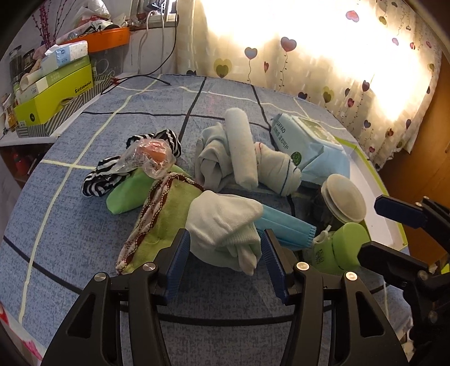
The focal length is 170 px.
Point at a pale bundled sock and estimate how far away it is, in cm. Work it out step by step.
Location: (277, 172)
Edges: (264, 184), (284, 153)
Size in pixels = √((284 − 264)² + (184 − 153)²) = 37 px
Real size ≈ 4.8 cm
Depth = focal length × real size / size in pixels = 170 × 4.8 / 37 = 22.1 cm
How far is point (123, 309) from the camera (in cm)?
10.5
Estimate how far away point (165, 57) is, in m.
0.511
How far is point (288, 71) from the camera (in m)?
0.540
